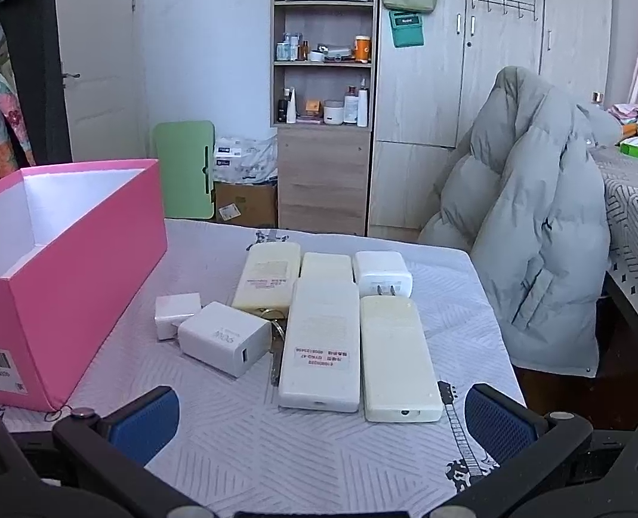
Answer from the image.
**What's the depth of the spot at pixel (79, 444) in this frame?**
71 millimetres

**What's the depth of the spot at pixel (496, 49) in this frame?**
1779 millimetres

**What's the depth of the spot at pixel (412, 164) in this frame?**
2065 millimetres

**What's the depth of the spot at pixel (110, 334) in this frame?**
355 millimetres

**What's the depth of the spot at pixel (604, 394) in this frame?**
858 millimetres

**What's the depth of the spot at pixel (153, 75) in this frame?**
2356 millimetres

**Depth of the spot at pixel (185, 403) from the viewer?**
291 millimetres

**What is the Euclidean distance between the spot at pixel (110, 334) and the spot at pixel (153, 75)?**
2443 millimetres

